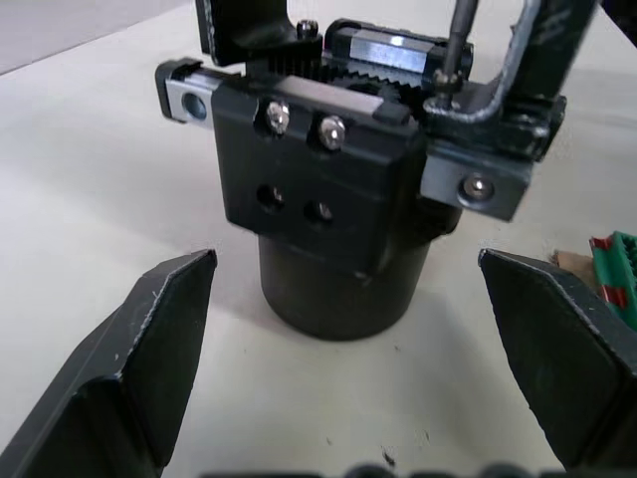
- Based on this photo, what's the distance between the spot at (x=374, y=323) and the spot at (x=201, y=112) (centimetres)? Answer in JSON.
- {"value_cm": 6.8}
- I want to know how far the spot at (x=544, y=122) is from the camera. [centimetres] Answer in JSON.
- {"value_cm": 6.1}
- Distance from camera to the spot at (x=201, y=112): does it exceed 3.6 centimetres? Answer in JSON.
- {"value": true}
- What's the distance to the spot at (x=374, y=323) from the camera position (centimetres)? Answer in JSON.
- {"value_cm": 10.4}
